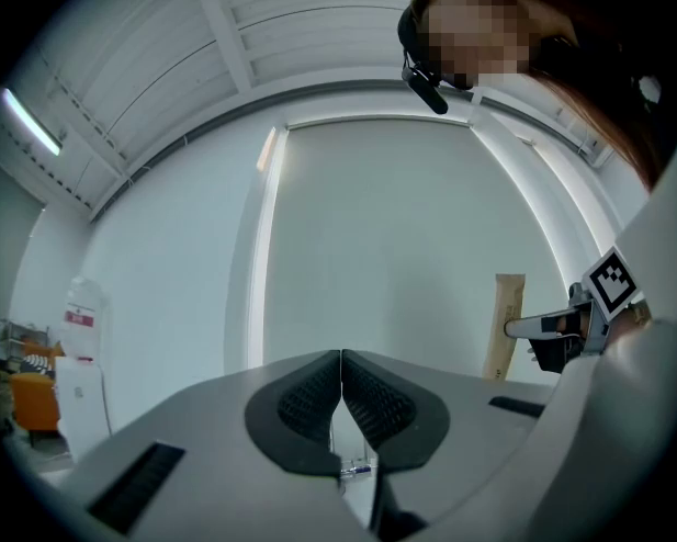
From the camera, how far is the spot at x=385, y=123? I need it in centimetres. Around 99.4 cm.
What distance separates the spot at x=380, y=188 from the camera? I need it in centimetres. I'd estimate 72.8 cm.
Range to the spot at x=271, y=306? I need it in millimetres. About 574 mm from the camera.
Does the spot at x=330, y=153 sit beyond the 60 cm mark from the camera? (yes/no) Yes.
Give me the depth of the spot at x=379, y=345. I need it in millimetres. That's 491 mm.
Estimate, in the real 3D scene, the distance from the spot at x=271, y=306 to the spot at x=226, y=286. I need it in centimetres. Straight line: 18.1 cm.
